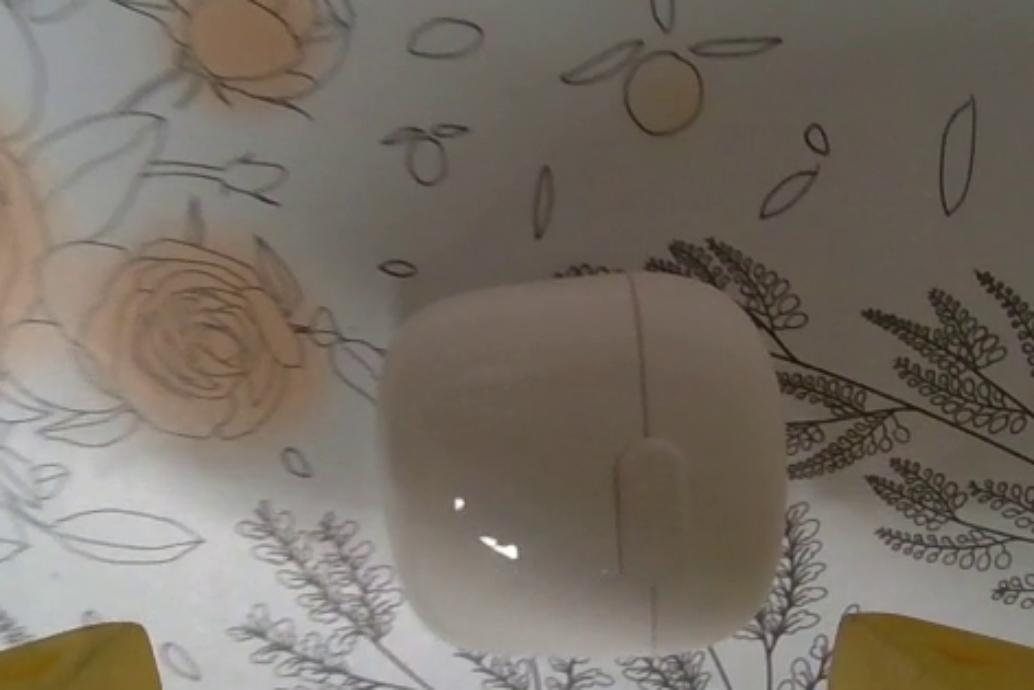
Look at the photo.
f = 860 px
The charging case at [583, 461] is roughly 4.5 cm across.
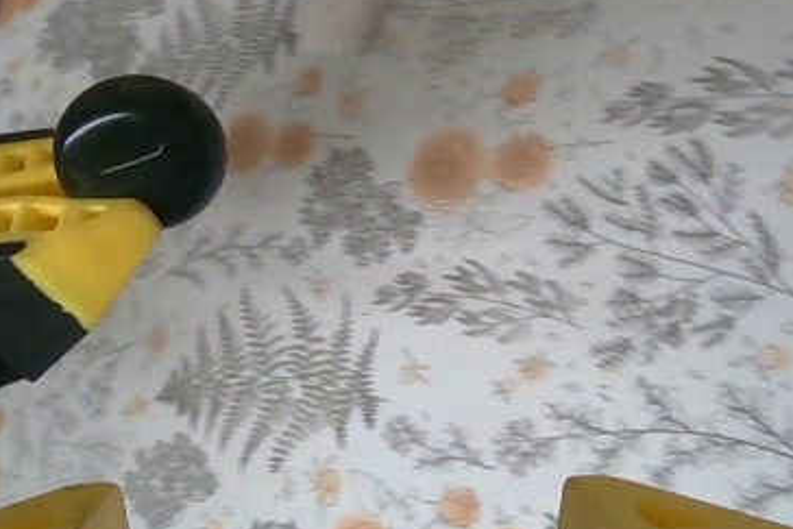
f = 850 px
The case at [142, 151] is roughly 4.7 cm across.
